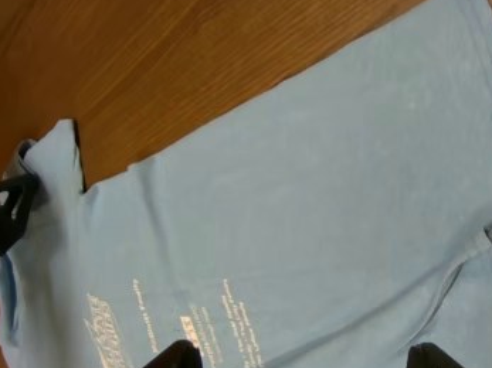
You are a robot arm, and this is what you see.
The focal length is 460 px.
- Along the tool's pointing axis, how far past the tip is the cloth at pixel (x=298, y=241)? Use mm.
- 244 millimeters
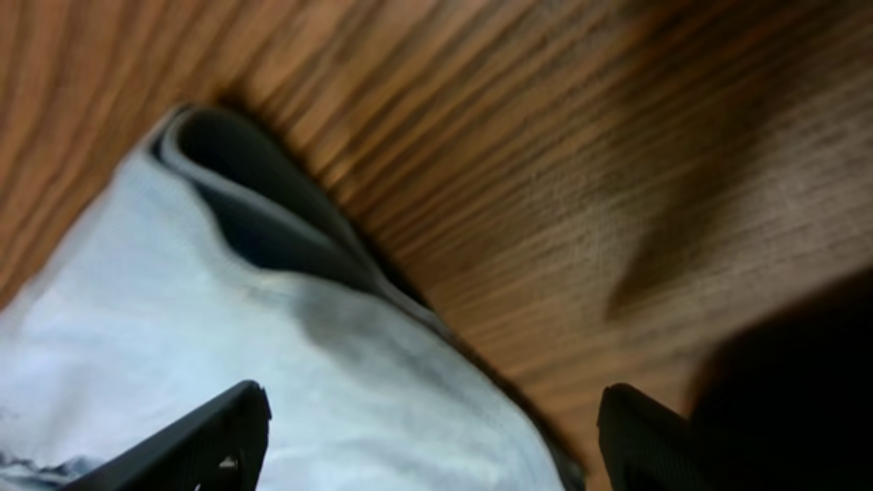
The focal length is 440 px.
- Along the tool's pointing axis, how far past the tip is the cloth at pixel (x=86, y=386)? Use mm.
- 101 millimeters
